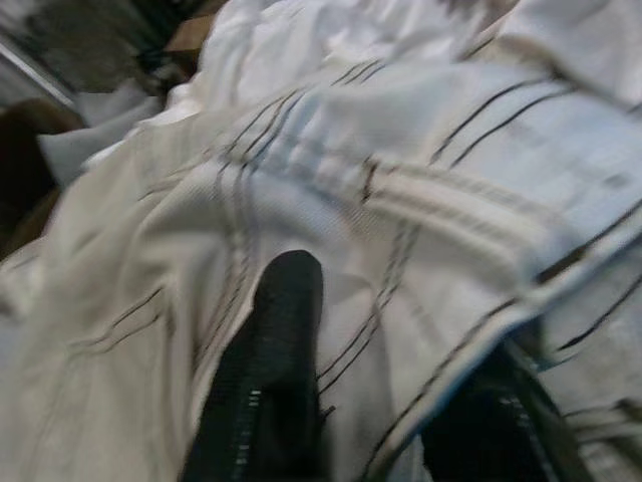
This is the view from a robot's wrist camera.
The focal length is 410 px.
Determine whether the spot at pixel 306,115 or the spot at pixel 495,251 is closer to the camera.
The spot at pixel 495,251 is closer to the camera.
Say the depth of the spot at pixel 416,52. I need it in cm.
It's about 26.6 cm away.
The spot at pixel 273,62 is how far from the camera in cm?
Estimated at 25.3 cm.
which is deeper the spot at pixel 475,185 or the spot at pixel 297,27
The spot at pixel 297,27 is farther.
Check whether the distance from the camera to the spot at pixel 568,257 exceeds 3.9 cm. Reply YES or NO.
YES.
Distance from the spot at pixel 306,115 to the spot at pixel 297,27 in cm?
Roughly 16.8 cm in a straight line.
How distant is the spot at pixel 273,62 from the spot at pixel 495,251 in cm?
The distance is about 22.5 cm.
